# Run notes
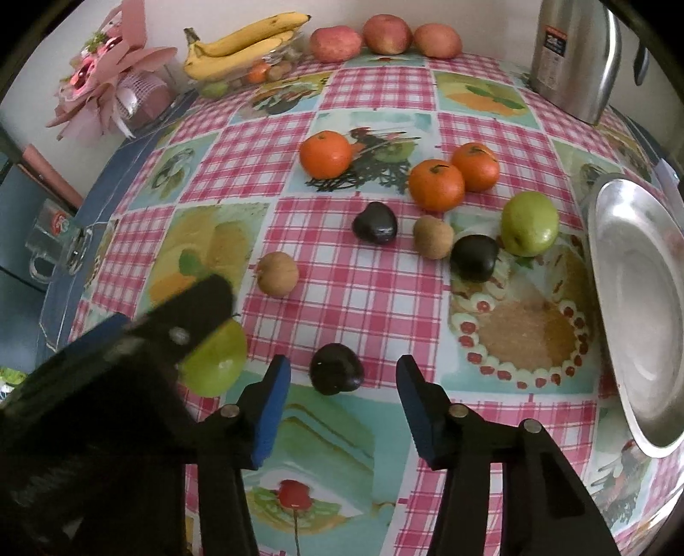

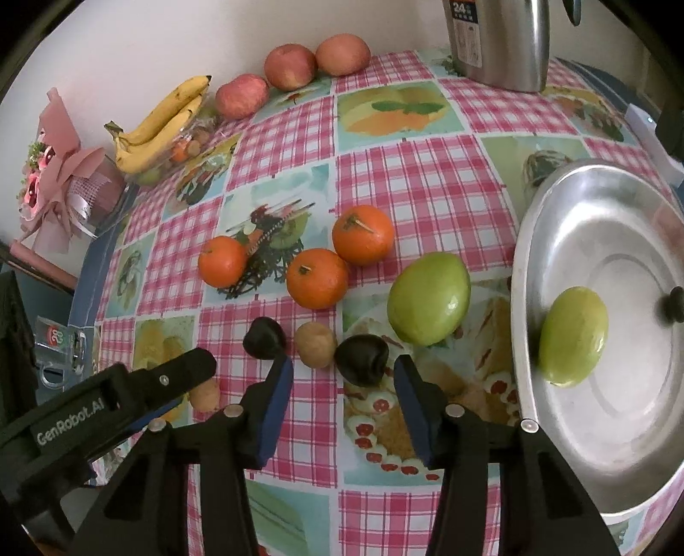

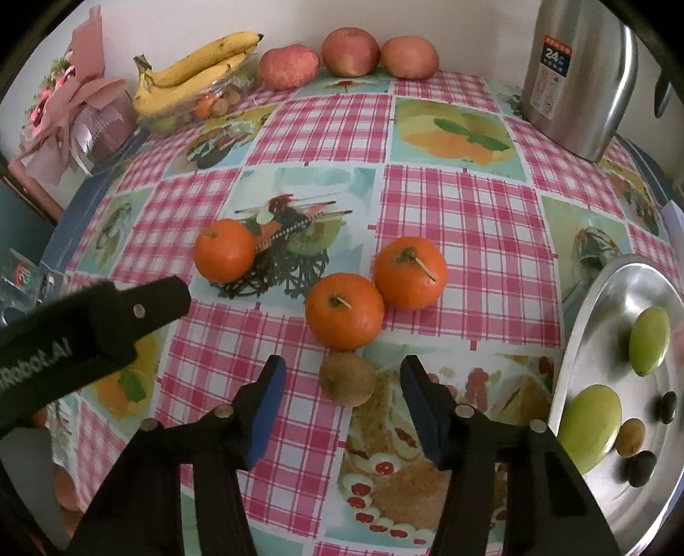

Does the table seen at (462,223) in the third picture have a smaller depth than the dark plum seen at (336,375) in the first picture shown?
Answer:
No.
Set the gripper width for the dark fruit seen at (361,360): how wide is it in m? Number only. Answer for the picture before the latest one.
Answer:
0.028
